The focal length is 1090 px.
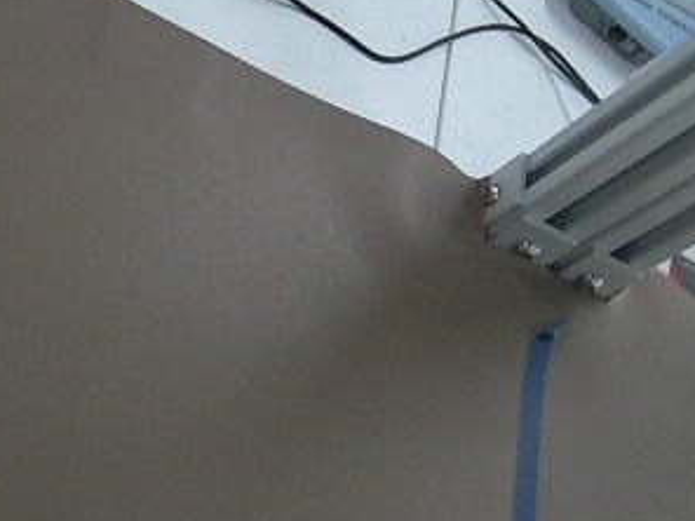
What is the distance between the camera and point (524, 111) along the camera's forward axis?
0.670 metres

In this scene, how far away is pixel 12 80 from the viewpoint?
0.356 m

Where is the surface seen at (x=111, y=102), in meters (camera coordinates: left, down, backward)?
(0.082, -0.055, -0.374)

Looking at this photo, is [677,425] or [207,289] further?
[677,425]

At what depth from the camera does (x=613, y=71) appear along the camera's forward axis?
2.418 ft

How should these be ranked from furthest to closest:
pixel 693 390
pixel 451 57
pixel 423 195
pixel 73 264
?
pixel 451 57 > pixel 693 390 > pixel 423 195 > pixel 73 264

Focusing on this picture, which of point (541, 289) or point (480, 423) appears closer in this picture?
point (480, 423)

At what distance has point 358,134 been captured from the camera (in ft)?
1.406

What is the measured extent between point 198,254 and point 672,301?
0.745 ft

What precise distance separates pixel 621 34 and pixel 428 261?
1.235 ft

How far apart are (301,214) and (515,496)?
12.7cm

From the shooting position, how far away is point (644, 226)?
1.377 feet

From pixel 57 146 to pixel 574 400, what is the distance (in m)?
0.219

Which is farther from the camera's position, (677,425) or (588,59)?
(588,59)

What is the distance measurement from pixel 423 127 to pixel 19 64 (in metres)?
0.298

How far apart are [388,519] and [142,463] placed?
0.088m

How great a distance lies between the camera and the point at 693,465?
1.491 feet

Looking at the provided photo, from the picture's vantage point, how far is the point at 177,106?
38.9 cm

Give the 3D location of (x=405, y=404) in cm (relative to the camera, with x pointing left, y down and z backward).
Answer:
(-2.0, 5.1, -38.7)

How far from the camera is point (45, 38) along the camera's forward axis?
37.0 centimetres

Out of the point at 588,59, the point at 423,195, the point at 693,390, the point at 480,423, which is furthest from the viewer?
the point at 588,59

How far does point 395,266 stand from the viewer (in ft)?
1.352

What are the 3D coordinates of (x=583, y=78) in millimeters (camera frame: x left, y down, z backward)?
(-148, -115, -712)
